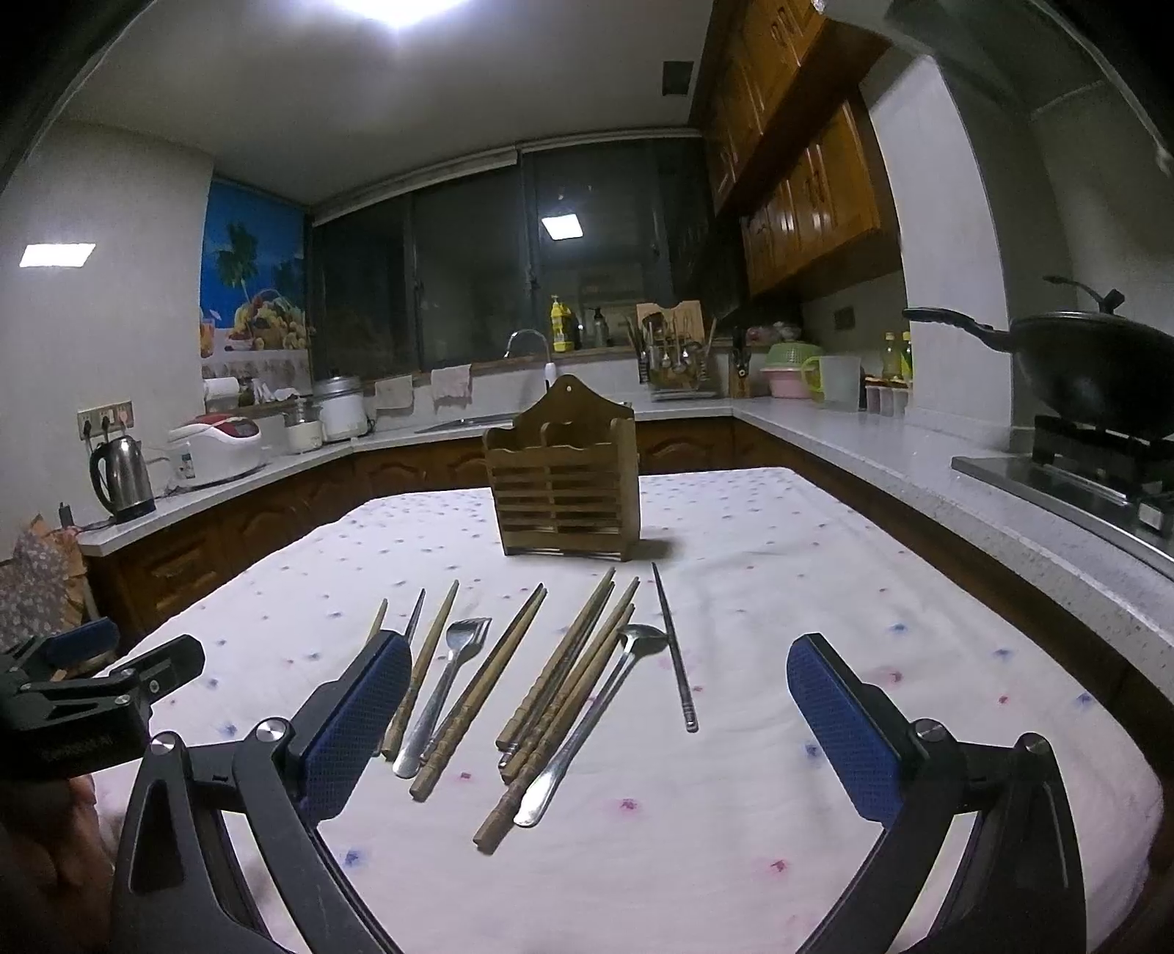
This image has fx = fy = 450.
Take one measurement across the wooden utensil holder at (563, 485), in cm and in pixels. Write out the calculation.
Actual size ≈ 19.0 cm
Edge pixels: (553, 382), (572, 555)
Apparent size = √((572 − 553)² + (555 − 382)²) = 174 px
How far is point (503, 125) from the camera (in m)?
1.593
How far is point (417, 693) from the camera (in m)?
0.257
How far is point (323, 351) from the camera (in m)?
2.185
